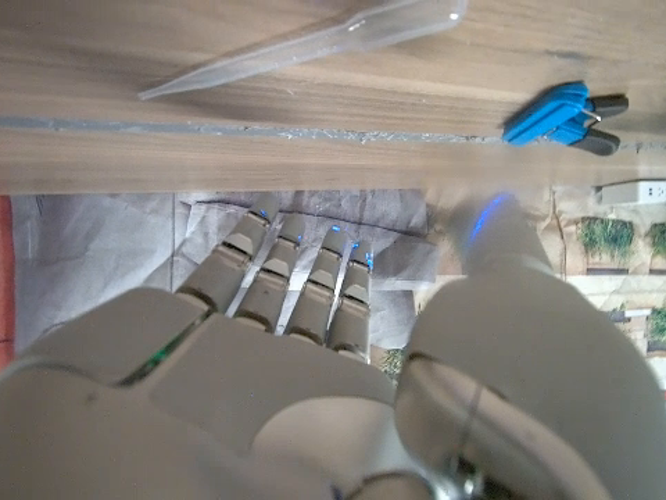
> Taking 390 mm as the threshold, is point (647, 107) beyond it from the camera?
no
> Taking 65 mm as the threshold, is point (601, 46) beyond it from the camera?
yes
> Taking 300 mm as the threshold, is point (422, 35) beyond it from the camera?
no
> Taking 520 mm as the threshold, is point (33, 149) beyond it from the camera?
no
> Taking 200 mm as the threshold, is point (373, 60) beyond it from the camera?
no
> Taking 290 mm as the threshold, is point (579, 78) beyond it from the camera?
no
